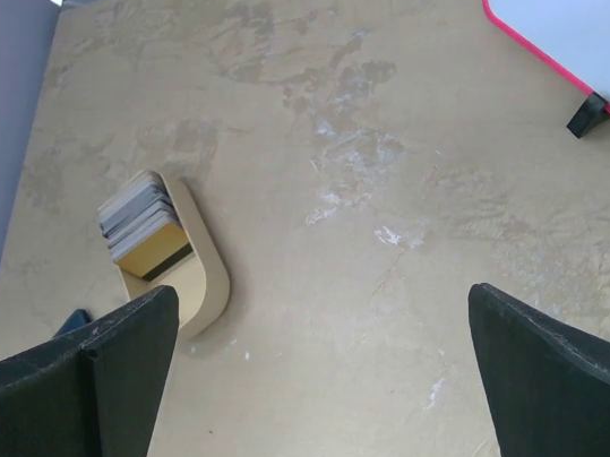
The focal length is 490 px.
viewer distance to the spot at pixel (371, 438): 0.397 meters.
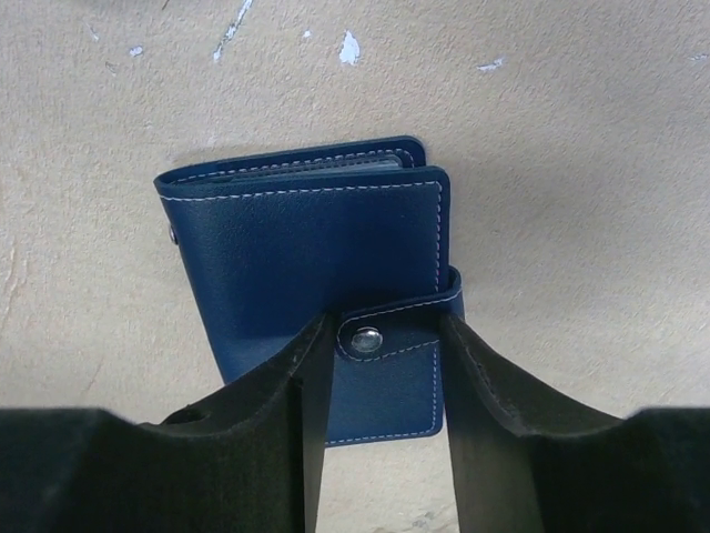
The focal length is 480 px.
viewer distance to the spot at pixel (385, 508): 0.221 meters.
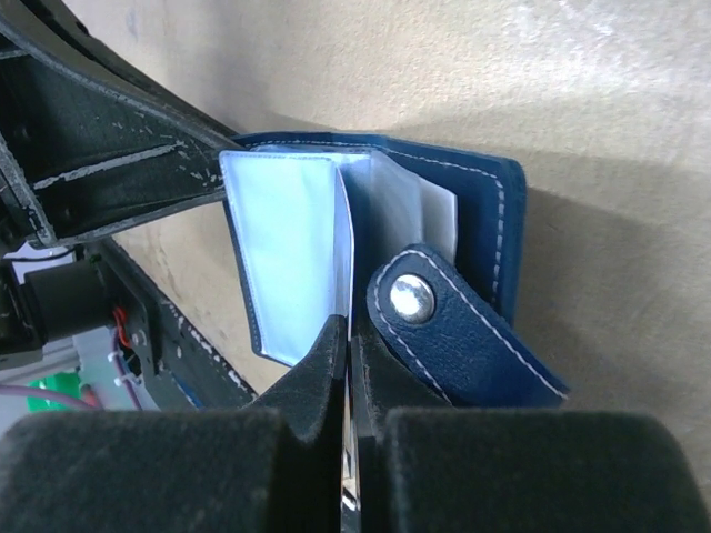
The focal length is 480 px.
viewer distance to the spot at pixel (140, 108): 0.162 meters.
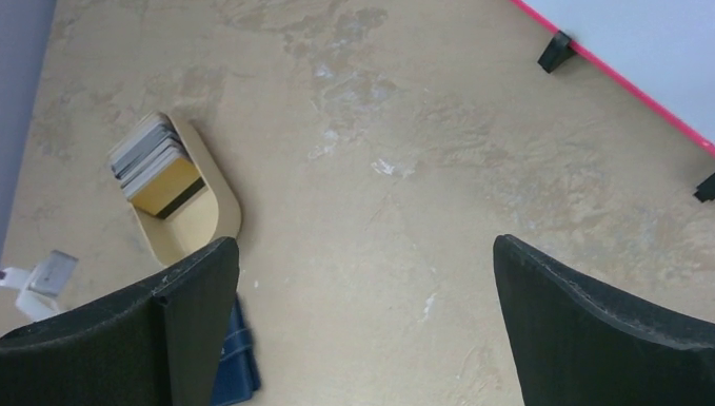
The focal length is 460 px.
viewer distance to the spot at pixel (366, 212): 0.440 meters.
